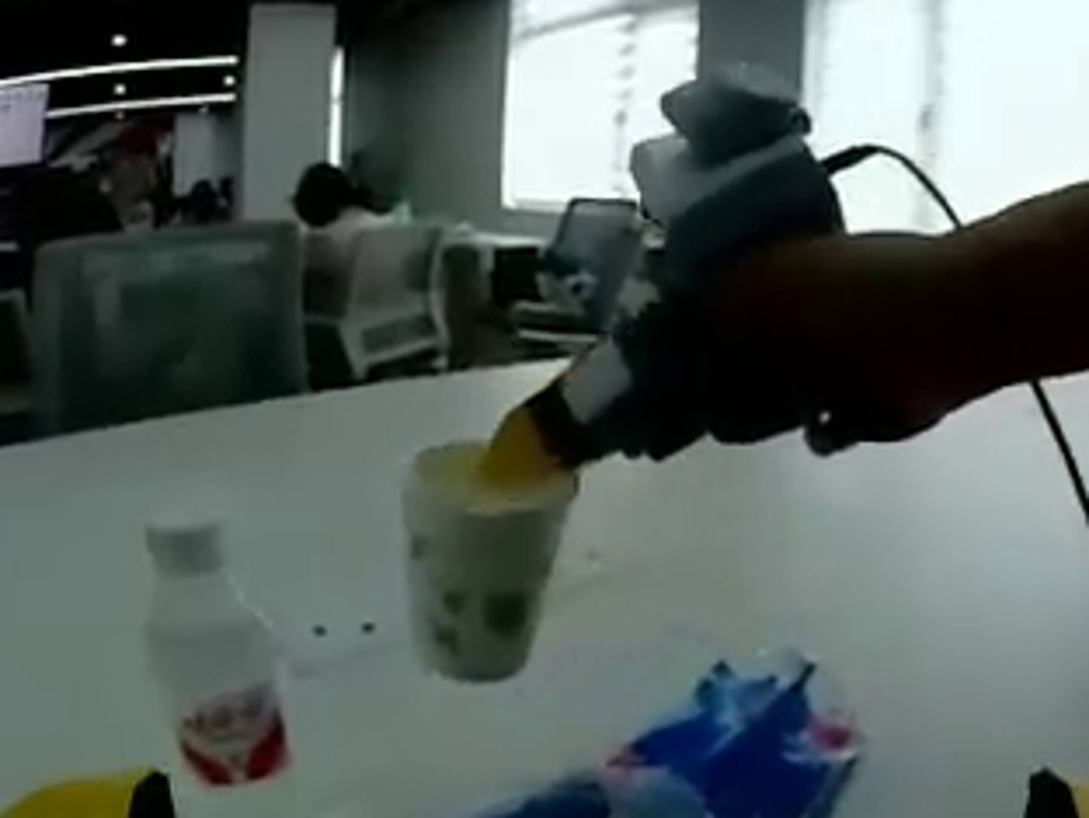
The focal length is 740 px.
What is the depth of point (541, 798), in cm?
33.1
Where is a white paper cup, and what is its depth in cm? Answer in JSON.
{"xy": [478, 544], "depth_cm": 25.9}
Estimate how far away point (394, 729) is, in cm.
37.7
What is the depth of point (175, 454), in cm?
71.5
